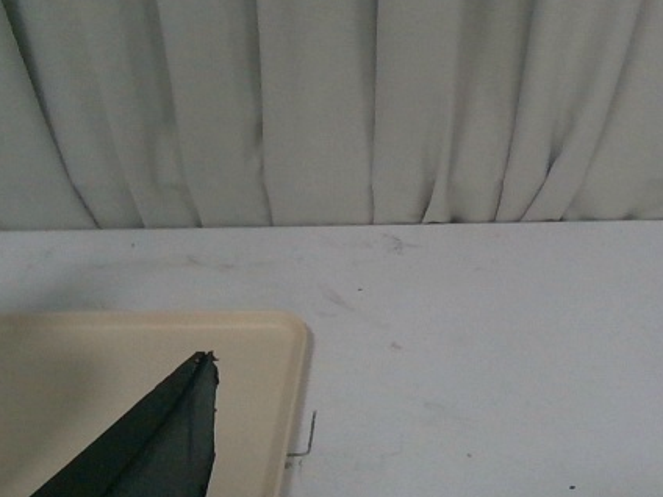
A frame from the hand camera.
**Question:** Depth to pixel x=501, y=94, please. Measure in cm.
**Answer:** Approximately 53.5 centimeters

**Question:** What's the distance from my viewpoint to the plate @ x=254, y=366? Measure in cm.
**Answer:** Approximately 48.4 centimeters

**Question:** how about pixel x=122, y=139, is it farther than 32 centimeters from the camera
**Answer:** Yep

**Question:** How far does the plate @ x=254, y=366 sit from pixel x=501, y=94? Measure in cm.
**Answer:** Approximately 31.1 centimeters

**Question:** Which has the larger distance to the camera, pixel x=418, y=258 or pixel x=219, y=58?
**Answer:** Pixel x=418, y=258

